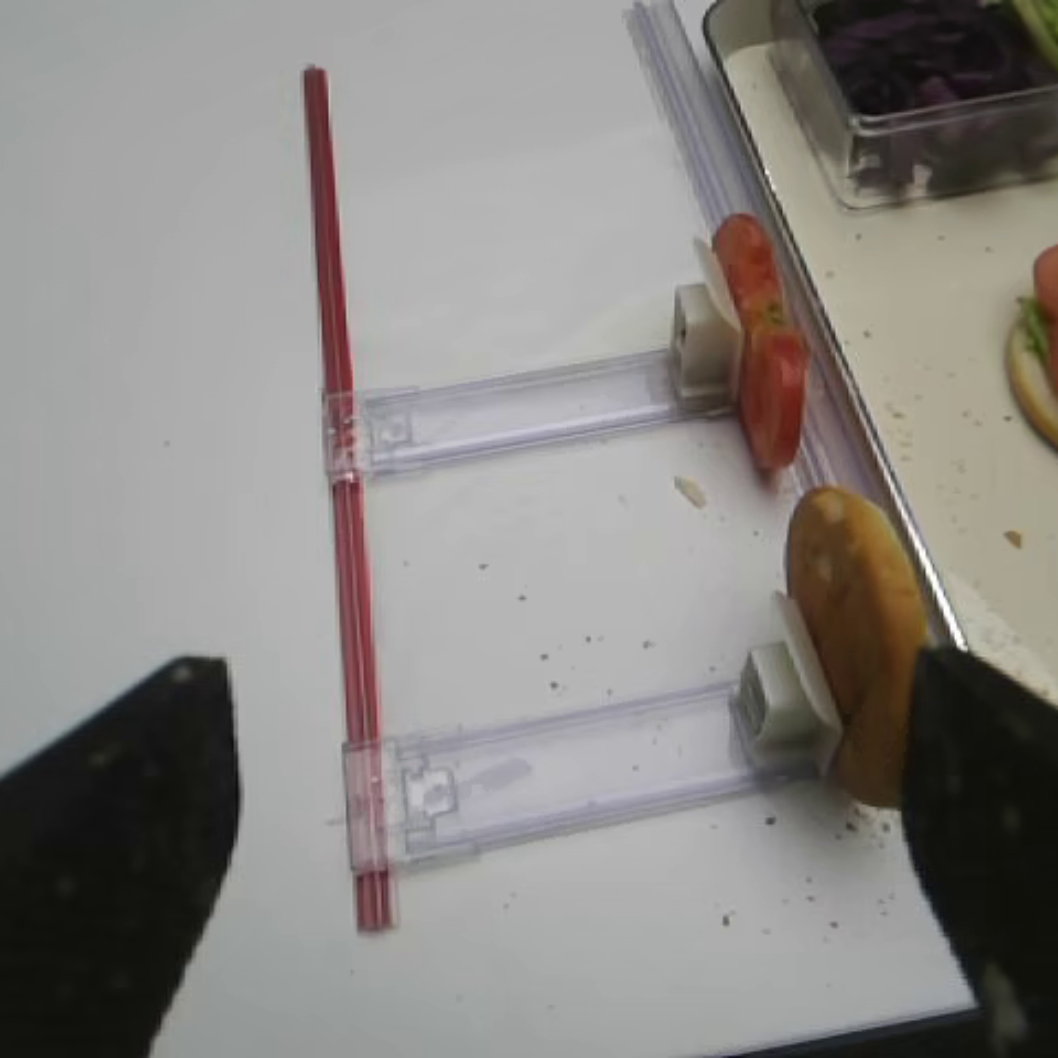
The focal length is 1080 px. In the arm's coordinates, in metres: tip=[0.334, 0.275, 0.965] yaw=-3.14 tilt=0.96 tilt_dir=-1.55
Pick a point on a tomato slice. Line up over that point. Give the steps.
Tomato slice: at (774, 364)
Going straight down, the gripper lands at: (579, 1003)
Error right in the picture ≈ 0.066 m
Error up in the picture ≈ 0.179 m
Picture right, in the arm's axes = (cos(yaw), sin(yaw)) = (cos(-3.14), sin(-3.14)) = (-1.000, -0.002)
Picture up, in the arm's axes = (-sin(yaw), cos(yaw)) = (0.002, -1.000)
Move = error right × picture right + error up × picture up = 0.066 × (-1.000, -0.002) + 0.179 × (0.002, -1.000) = (-0.066, -0.179) m
Goal = tip + move = (0.334, 0.275) + (-0.066, -0.179) = (0.268, 0.096) m
Length of the move = √((-0.066)² + (-0.179)²) = 0.191 m
Lined up before the move (within 0.02 m)? 0.191 ≥ 0.02, so no
